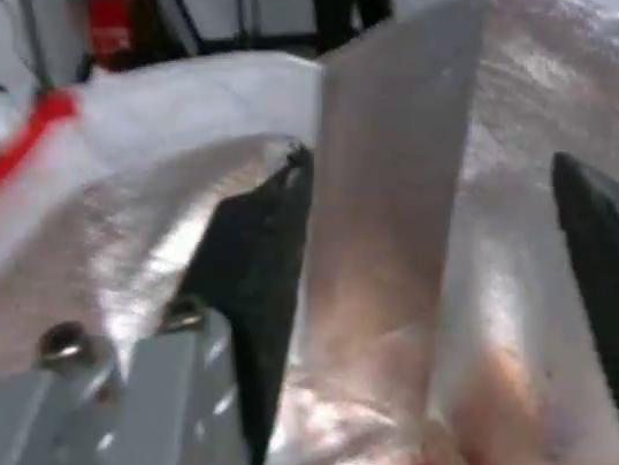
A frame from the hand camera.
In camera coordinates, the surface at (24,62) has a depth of 170.8 cm.
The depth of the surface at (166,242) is 24.8 cm.
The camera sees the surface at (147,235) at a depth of 24.3 cm.
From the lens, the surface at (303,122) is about 27.2 cm away.
